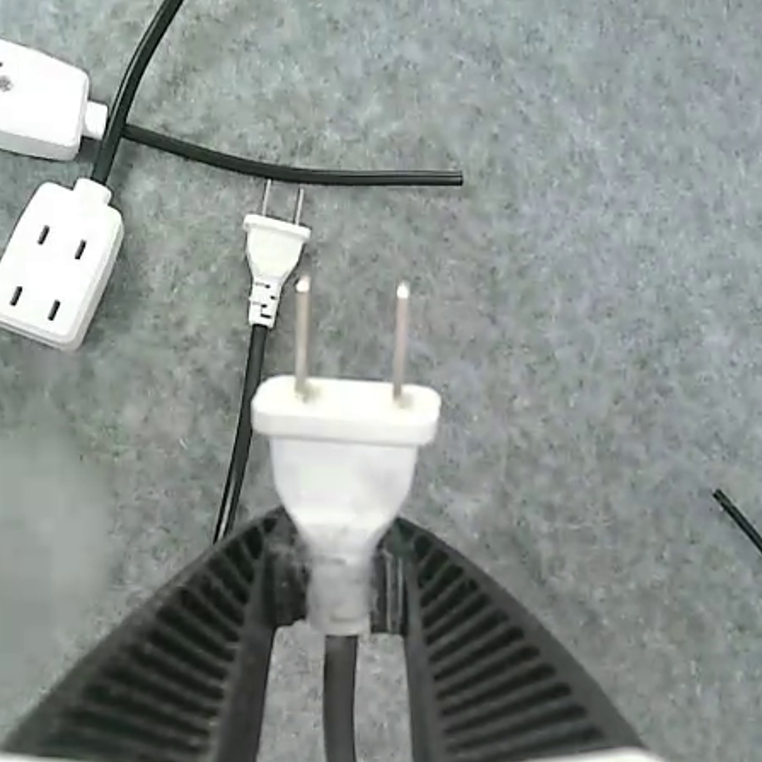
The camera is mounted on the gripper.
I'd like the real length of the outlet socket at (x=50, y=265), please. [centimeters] 5.6cm
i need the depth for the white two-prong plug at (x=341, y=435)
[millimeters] 114mm
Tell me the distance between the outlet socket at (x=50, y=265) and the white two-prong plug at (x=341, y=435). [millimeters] 175mm
